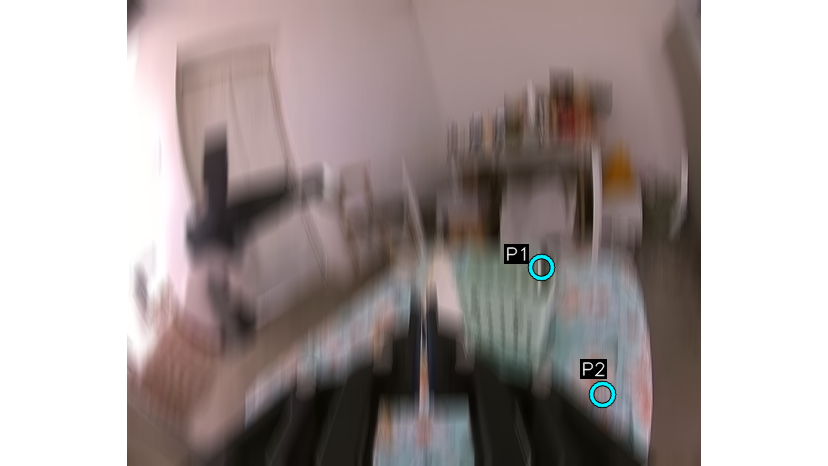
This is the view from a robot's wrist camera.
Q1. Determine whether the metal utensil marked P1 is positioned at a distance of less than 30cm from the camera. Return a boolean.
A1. True

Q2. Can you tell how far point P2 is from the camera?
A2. 18cm.

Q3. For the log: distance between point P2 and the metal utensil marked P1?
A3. 18cm.

